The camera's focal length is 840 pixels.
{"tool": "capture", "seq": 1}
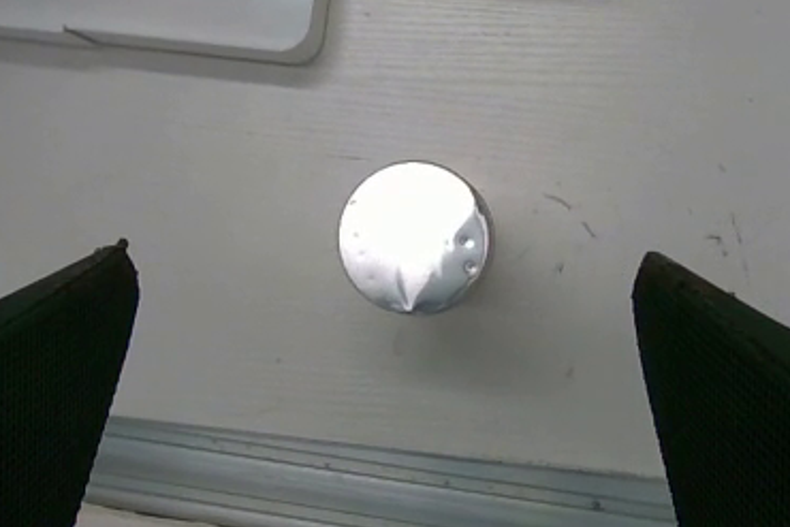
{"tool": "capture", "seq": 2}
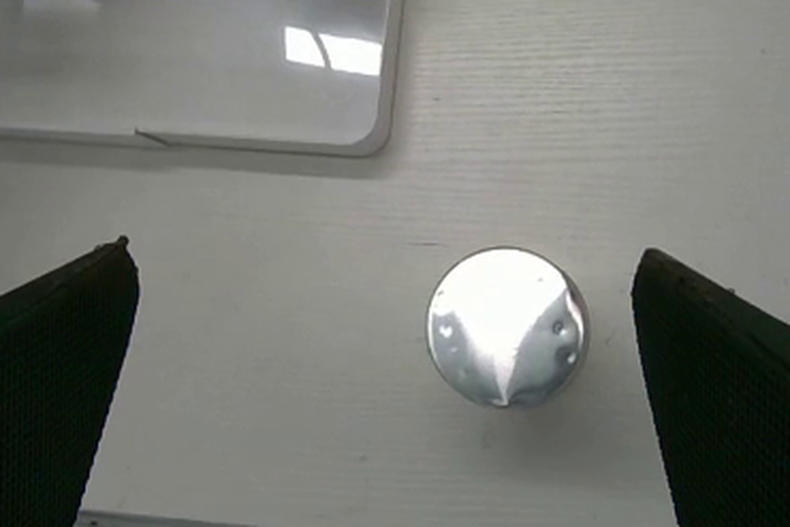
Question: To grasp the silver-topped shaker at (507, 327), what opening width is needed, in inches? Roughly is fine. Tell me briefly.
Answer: Probably around 2 in.

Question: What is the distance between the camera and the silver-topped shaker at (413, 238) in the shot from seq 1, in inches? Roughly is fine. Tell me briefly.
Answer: Approximately 12 in.

